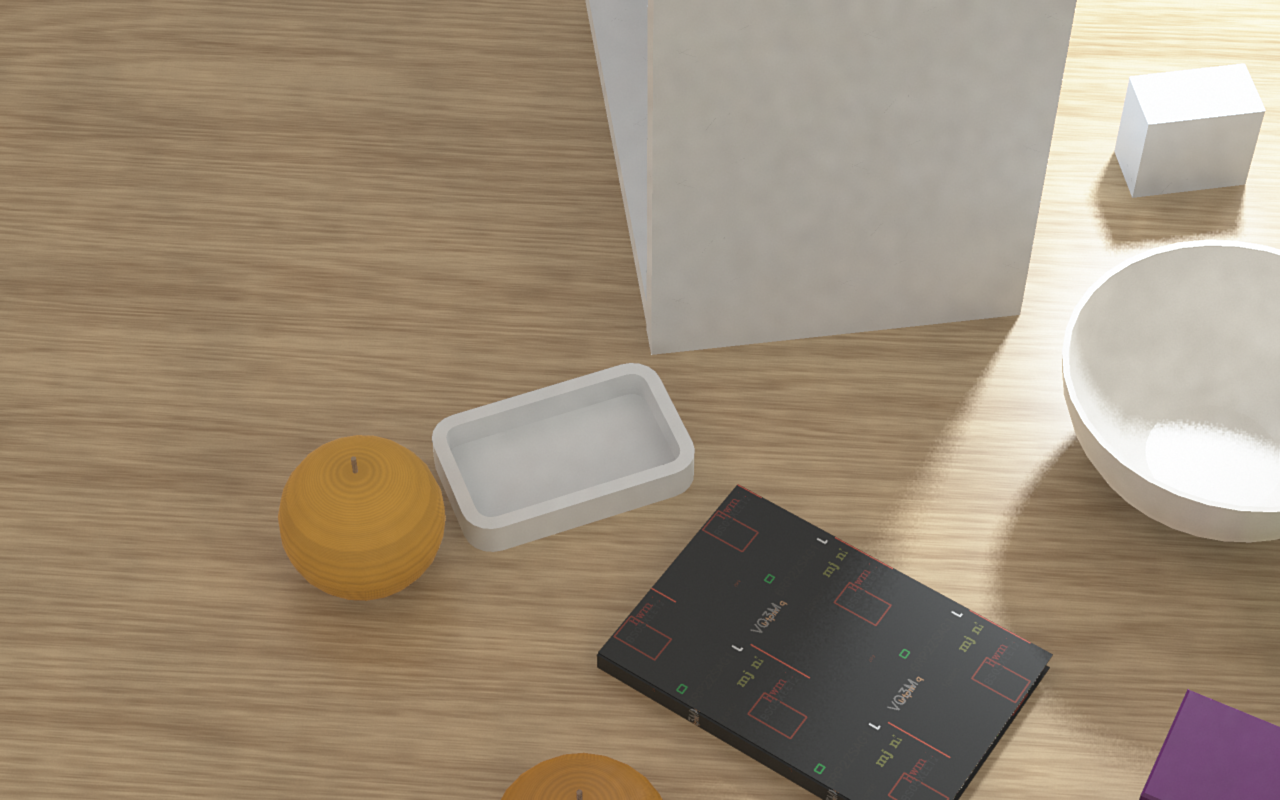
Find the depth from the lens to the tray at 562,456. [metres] around 1.30 metres
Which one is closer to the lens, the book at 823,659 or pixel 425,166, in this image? the book at 823,659
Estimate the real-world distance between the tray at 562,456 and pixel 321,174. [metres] around 0.25 metres
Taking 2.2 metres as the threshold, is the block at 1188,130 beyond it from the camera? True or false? false
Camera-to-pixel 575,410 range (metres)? around 1.32 metres
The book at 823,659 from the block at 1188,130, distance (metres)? around 0.39 metres
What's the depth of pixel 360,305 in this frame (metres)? around 1.37 metres
